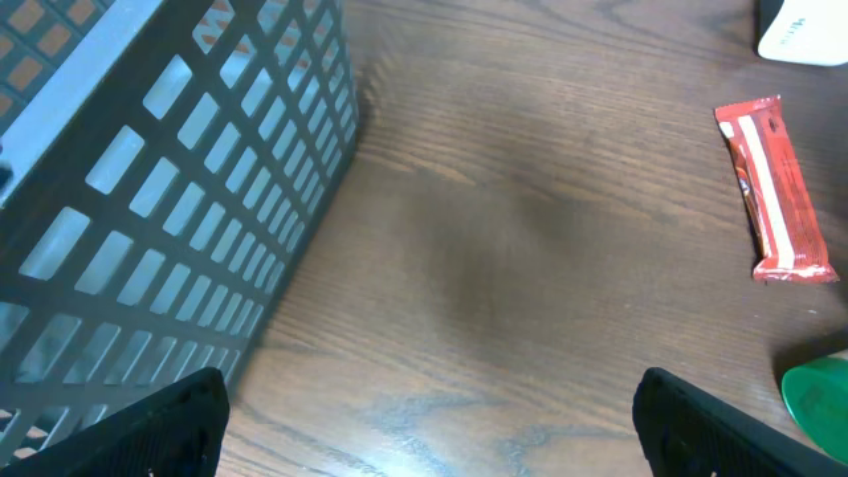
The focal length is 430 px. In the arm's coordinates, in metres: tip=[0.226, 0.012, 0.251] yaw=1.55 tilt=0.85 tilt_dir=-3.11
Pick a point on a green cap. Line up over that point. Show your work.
Green cap: pixel (816, 379)
Where the gripper would land: (444, 408)
Gap right in the picture ≈ 0.266 m
Gap up in the picture ≈ 0.021 m
Picture right, in the arm's axes = (cos(yaw), sin(yaw)) = (cos(1.55), sin(1.55)) = (0.021, 1.000)
Picture up, in the arm's axes = (-sin(yaw), cos(yaw)) = (-1.000, 0.021)
Move = gap right * picture right + gap up * picture up = 0.266 * (0.021, 1.000) + 0.021 * (-1.000, 0.021) = (-0.015, 0.266) m
Goal = tip + move = (0.226, 0.012) + (-0.015, 0.266) = (0.211, 0.278) m
Length of the move = sqrt((-0.015)^2 + 0.266^2) = 0.266 m
Lined up before moving (within 0.02 m)? 0.266 >= 0.02, so no
